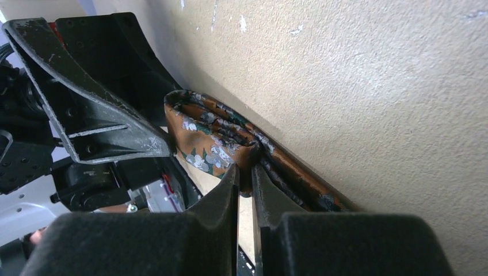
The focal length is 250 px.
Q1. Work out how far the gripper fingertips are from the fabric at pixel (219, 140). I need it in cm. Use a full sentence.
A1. Right now, the fabric at pixel (219, 140) is 2.3 cm from the gripper tips.

